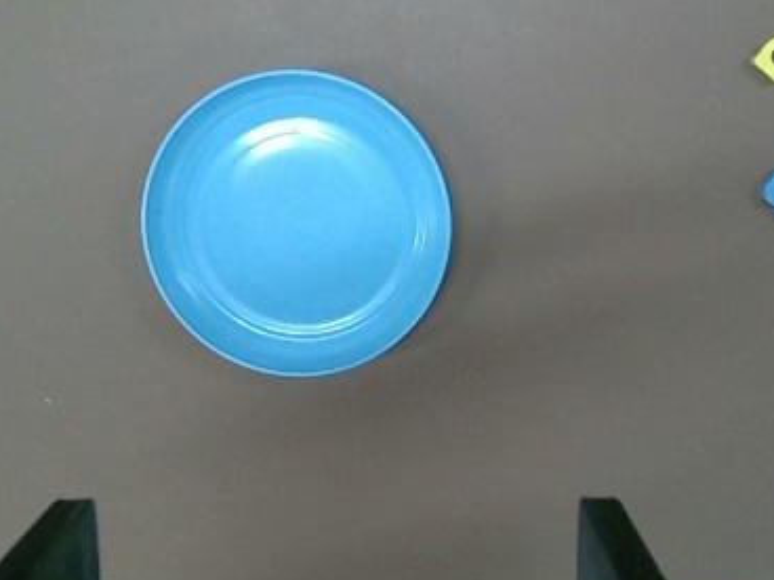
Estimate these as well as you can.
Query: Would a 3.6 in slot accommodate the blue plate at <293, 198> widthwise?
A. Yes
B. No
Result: B
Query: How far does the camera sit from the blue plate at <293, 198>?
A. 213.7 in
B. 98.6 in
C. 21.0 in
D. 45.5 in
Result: C
